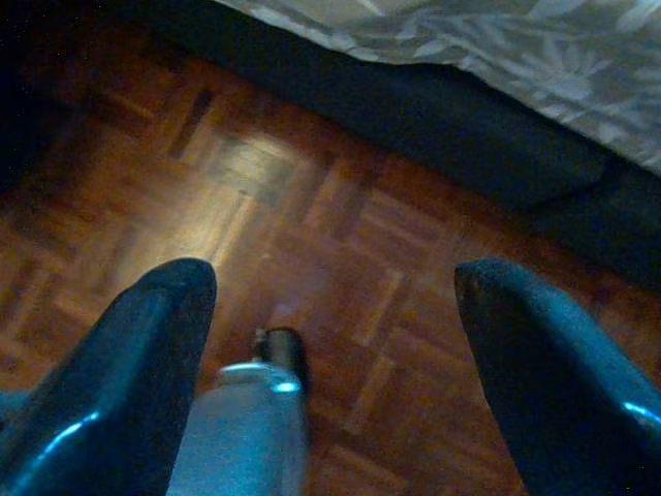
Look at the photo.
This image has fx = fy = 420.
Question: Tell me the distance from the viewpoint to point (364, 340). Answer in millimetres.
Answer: Roughly 663 millimetres.

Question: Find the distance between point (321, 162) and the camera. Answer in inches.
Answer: I'd estimate 26.3 inches.

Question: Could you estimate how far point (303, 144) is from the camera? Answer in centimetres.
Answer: Roughly 67.0 centimetres from the viewpoint.

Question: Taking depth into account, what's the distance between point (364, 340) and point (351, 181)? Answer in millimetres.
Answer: Around 257 millimetres, point to point.

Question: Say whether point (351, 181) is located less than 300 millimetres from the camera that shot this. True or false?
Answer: false

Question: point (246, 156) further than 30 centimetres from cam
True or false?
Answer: true

